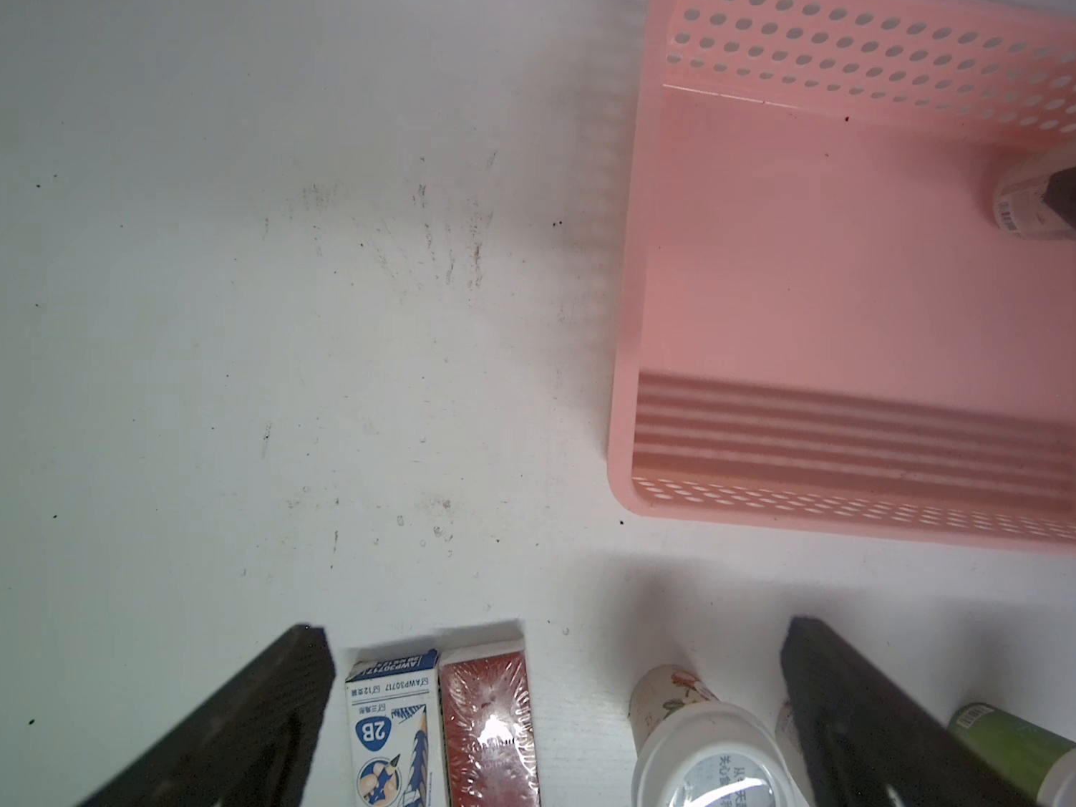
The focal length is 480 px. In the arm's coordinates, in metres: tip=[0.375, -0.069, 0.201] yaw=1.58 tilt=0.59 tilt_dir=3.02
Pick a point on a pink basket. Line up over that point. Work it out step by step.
Pink basket: at (880, 369)
Spot straight below the gripper: (532, 501)
Gap right in the picture: about 0.223 m
Gap up in the picture: about 0.075 m
Picture right, in the arm's axes = (cos(yaw), sin(yaw)) = (cos(1.58), sin(1.58)) = (-0.009, 1.000)
Picture up, in the arm's axes = (-sin(yaw), cos(yaw)) = (-1.000, -0.009)
Move = gap right * picture right + gap up * picture up = 0.223 * (-0.009, 1.000) + 0.075 * (-1.000, -0.009) = (-0.077, 0.222) m
Target = tip + move = (0.375, -0.069) + (-0.077, 0.222) = (0.298, 0.153) m
Distance to move = sqrt((-0.077)^2 + 0.222^2) = 0.235 m
Already lined up (within 0.02 m)? 0.235 >= 0.02, so no
